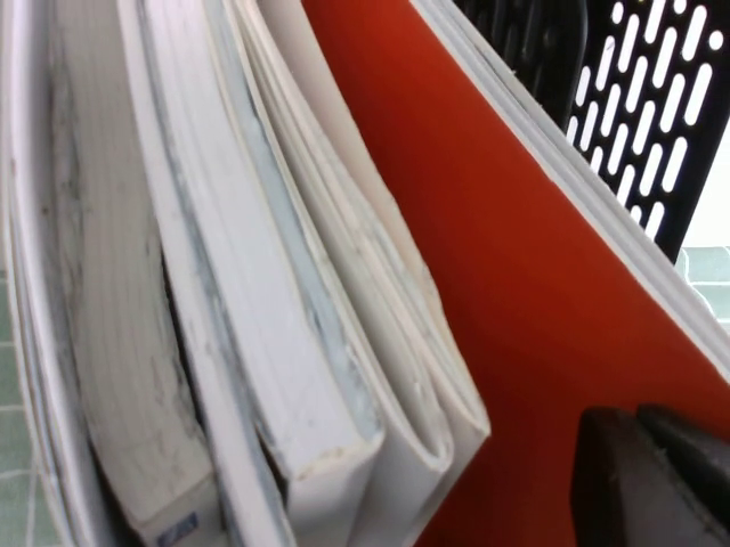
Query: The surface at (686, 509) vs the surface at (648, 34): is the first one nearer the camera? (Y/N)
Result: Y
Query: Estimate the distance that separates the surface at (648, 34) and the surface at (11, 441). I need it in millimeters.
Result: 385 millimeters
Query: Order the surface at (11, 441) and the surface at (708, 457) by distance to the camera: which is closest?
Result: The surface at (708, 457)
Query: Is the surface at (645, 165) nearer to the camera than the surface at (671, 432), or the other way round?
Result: The surface at (671, 432)
